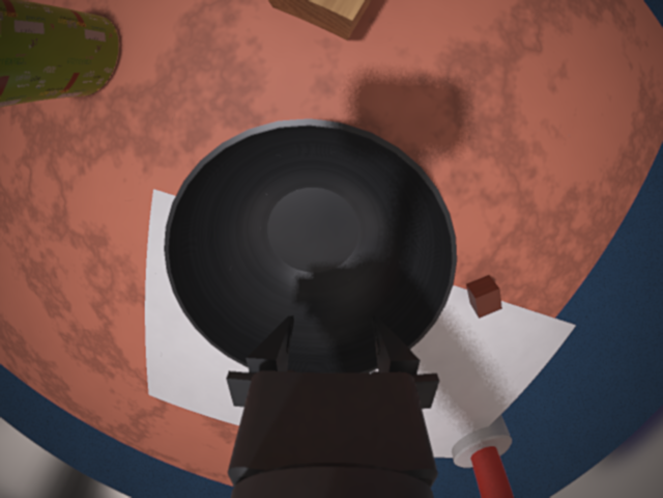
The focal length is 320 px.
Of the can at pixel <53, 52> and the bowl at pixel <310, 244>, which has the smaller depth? Looks like the can.
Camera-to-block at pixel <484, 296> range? 240 millimeters, roughly.
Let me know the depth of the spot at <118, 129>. Approximately 203 millimeters.
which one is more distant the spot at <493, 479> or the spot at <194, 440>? Probably the spot at <194, 440>.
